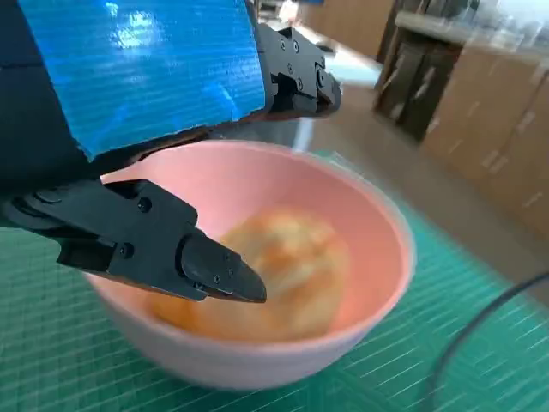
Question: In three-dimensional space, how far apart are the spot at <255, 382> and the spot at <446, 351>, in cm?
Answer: roughly 19.1 centimetres

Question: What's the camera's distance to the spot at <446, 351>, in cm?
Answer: roughly 26.8 centimetres

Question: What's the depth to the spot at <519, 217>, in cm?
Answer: roughly 195.8 centimetres

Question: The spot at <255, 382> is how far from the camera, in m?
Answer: roughly 0.151 metres

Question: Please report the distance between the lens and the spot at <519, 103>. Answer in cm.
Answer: roughly 194.4 centimetres

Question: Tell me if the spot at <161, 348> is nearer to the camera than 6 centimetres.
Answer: no

